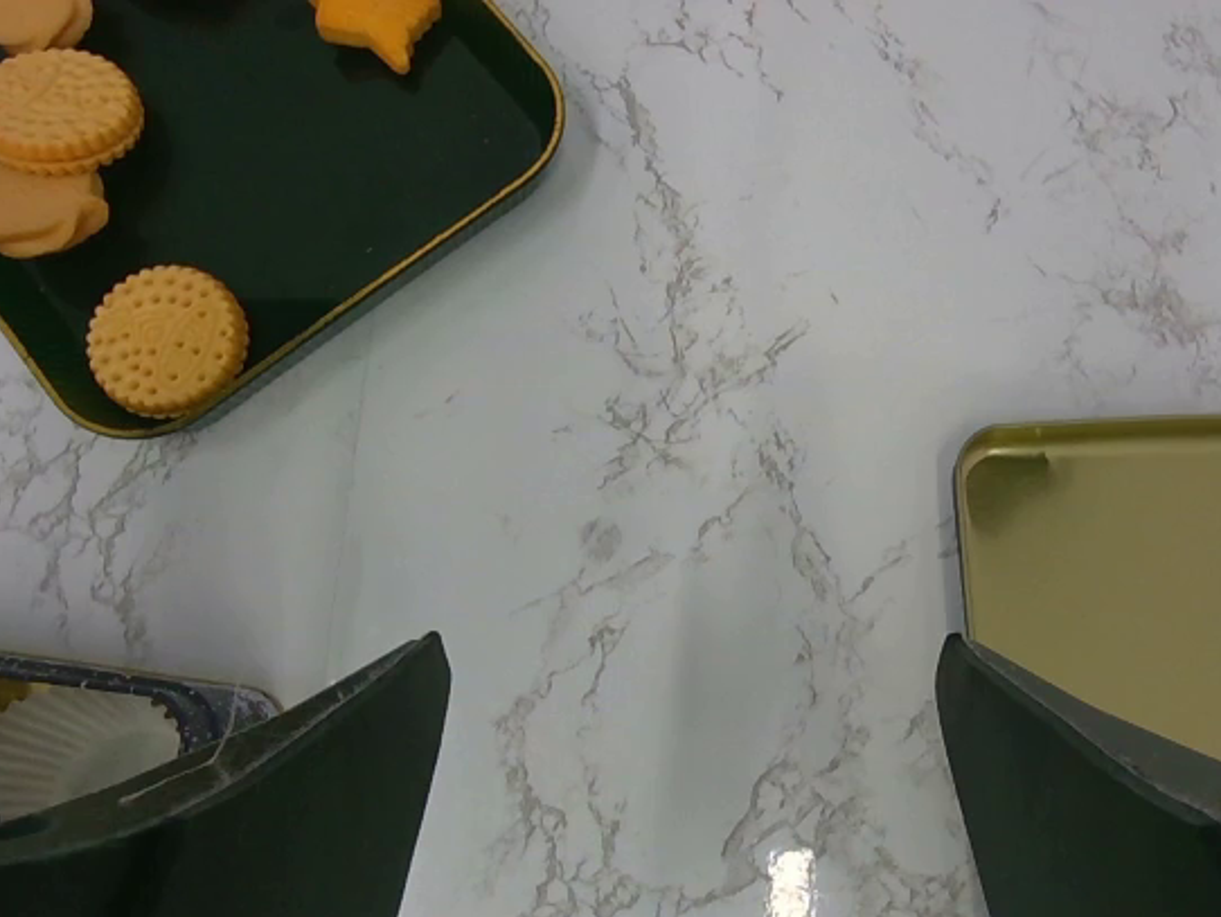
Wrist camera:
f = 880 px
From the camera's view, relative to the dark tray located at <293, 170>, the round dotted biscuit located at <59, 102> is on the left.
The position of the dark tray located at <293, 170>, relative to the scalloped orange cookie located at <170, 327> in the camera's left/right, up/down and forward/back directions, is 1.1in right, 2.3in up and 0.9in forward.
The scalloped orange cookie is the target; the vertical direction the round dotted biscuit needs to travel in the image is down.
